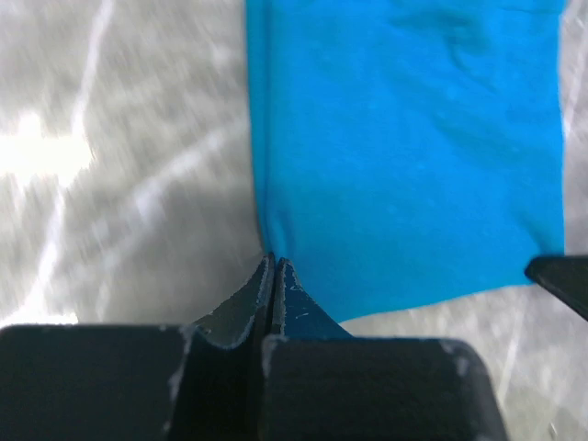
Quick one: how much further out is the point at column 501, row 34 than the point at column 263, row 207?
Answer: 0.057 meters
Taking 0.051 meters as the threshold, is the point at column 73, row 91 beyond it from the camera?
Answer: yes
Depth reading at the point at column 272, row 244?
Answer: 0.158 meters
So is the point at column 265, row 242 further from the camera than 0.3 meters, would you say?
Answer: no
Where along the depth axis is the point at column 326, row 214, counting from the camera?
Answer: 0.166 meters
